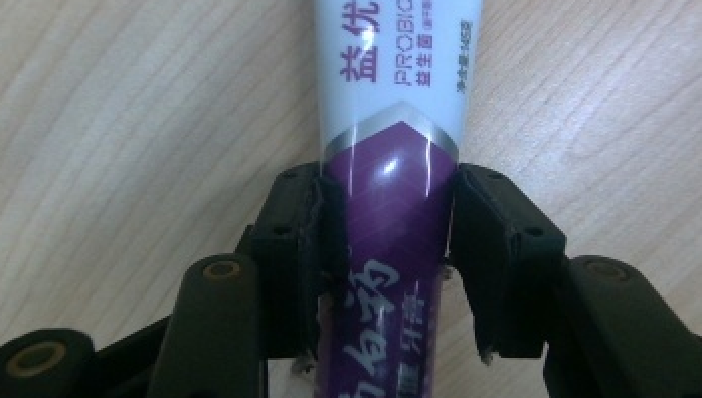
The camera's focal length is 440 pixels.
Of the toothpaste tube near x=395, y=127 and the point at x=467, y=370, which lies nearer to the camera? Tell me briefly.
Looks like the toothpaste tube near x=395, y=127.

What depth does the camera see the point at x=652, y=95 at? Tell me briefly.
Estimated at 4.5 inches.

How far into the scene is the point at x=214, y=95, counting from the camera? Tell me briefly.
About 4.4 inches.

Camera distance of the point at x=202, y=75? Tell me briefly.
About 4.4 inches from the camera.

In this image, is the point at x=115, y=354 over 6 inches away from the camera? Yes or no?
No.

Need to know if the point at x=312, y=47 is further from the camera than the point at x=636, y=328. Yes or no?
Yes.

